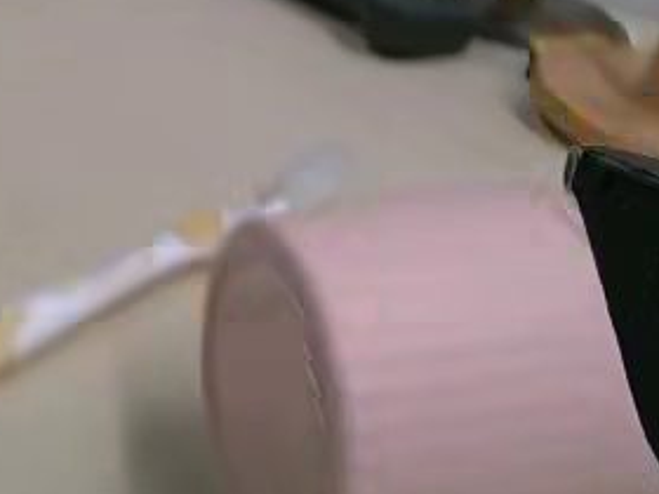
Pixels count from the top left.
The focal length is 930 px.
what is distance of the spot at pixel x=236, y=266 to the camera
8.0 inches

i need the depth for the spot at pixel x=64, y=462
8.7 inches

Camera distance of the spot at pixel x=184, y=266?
11.5 inches

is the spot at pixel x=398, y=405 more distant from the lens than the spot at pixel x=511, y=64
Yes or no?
no

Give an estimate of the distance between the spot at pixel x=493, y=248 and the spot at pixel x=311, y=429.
2.0 inches

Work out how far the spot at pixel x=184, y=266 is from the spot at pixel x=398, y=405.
5.4 inches

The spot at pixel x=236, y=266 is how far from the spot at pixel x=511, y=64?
16.0 inches

